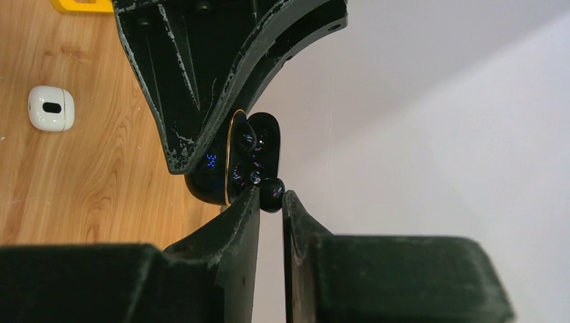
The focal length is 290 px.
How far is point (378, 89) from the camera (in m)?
0.639
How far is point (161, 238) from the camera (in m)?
0.523
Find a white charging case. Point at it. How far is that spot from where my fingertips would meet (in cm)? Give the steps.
Where the fingertips would meet: at (270, 194), depth: about 14.9 cm
White charging case: at (50, 100), depth: about 34.0 cm
Ahead = object depth - fingertip depth = 34.0 - 14.9 = 19.1 cm
Right of the fingertips: about -27.0 cm
Down from the fingertips: about -8.8 cm
Total distance = sqrt(ahead^2 + right^2 + down^2) = sqrt(19.1^2 + (-27.0)^2 + (-8.8)^2) = 34.2 cm
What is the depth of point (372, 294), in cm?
3.0
